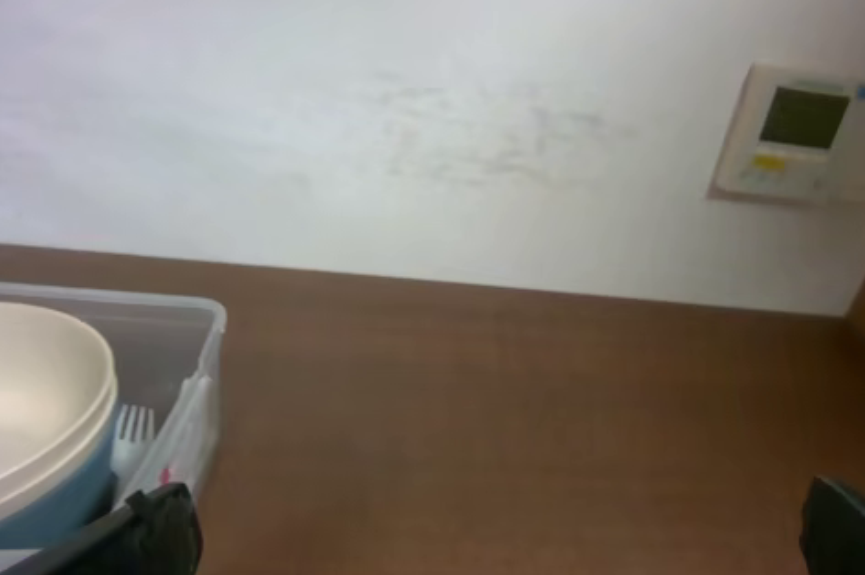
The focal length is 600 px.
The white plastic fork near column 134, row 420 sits 14.9 in from the camera.
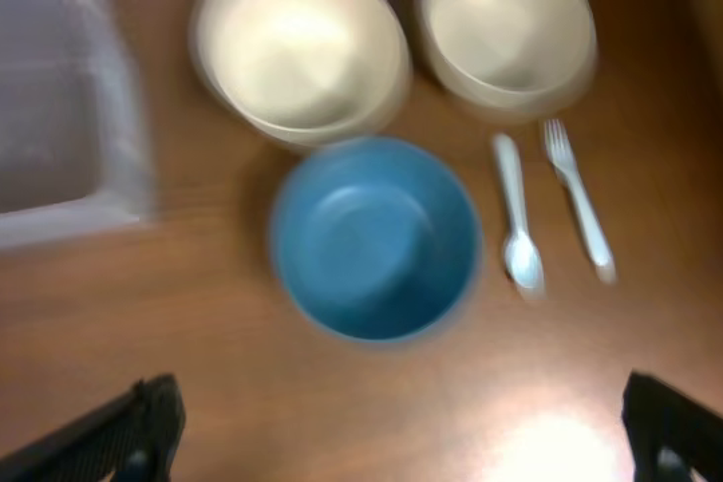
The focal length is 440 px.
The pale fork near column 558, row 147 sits 18.4 in from the camera.
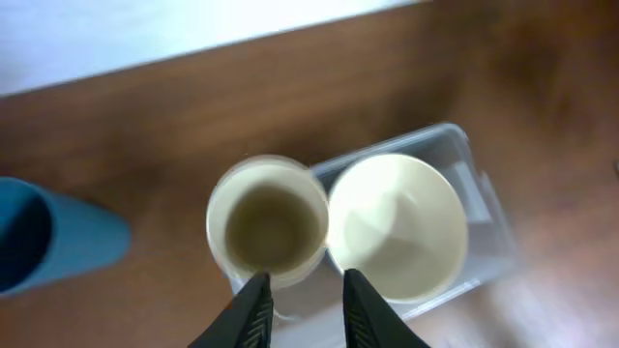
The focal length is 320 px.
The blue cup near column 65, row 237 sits 10.2 in from the camera.
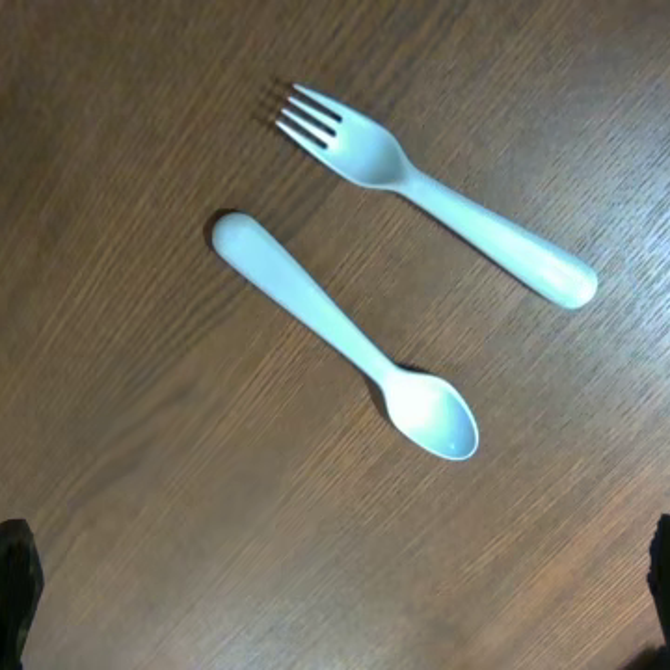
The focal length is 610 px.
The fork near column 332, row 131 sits 9.8 in from the camera.
